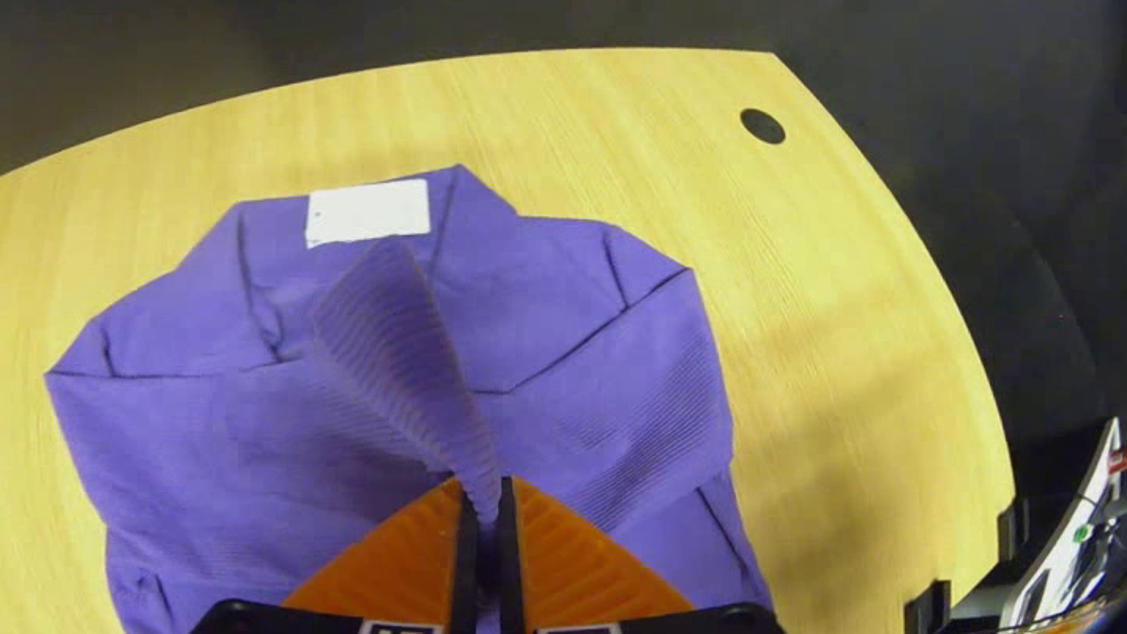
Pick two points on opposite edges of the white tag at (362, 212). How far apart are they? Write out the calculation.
Real size ≈ 9.4 cm
Edge pixels: (306, 219), (428, 205)
Apparent size = sqrt((428 - 306)^2 + (219 - 205)^2) = 123 px
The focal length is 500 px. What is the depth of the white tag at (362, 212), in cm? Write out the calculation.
Depth = focal length * real size / apparent size = 500 * 9.4 / 123 = 38.2 cm
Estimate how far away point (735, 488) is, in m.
0.290
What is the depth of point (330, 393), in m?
0.299
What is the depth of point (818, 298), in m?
0.369
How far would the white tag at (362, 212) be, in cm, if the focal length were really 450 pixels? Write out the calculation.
Depth = focal length * real size / apparent size = 450 * 9.4 / 123 = 34.4 cm
